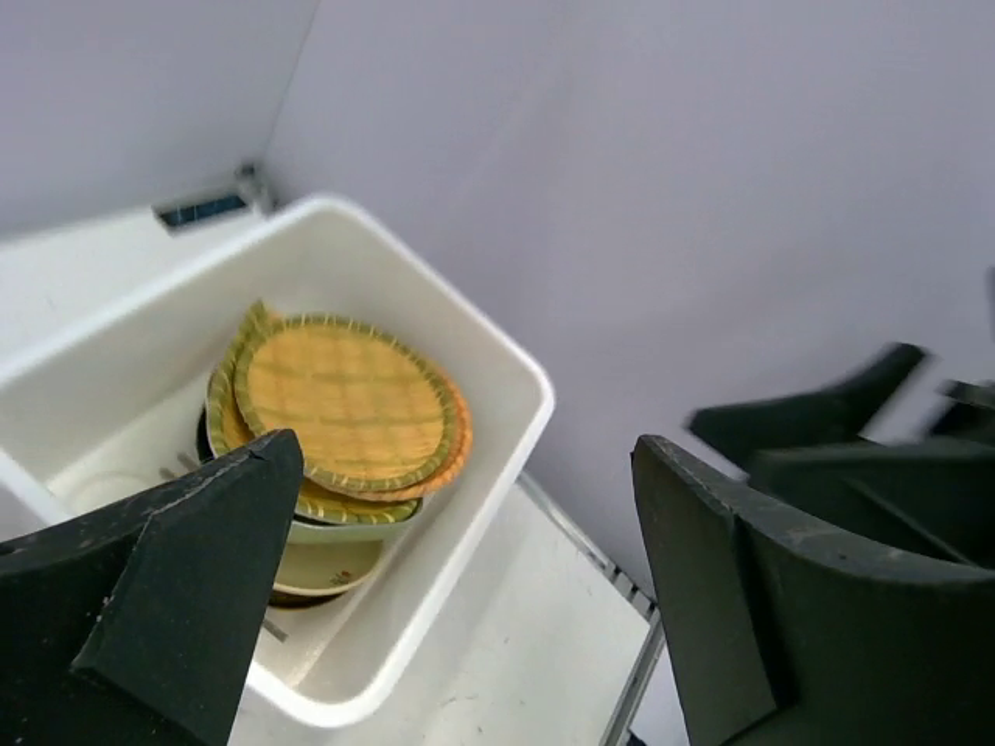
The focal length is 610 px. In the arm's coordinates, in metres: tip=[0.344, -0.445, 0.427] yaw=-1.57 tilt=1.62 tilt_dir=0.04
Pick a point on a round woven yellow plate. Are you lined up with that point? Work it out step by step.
Round woven yellow plate: pixel (345, 404)
Going straight down, the gripper lands: below the picture
Gap right in the picture ≈ 0.038 m
Gap up in the picture ≈ 0.229 m
Picture right, in the arm's axes = (cos(yaw), sin(yaw)) = (cos(-1.57), sin(-1.57)) = (0.001, -1.000)
Picture up, in the arm's axes = (-sin(yaw), cos(yaw)) = (1.000, 0.001)
Move = gap right × picture right + gap up × picture up = 0.038 × (0.001, -1.000) + 0.229 × (1.000, 0.001) = (0.229, -0.038) m
Target = tip + move = (0.344, -0.445) + (0.229, -0.038) = (0.573, -0.483) m
Length of the move = √(0.229² + (-0.038)²) = 0.232 m
Lined up (within 0.02 m)? 0.232 ≥ 0.02, so no
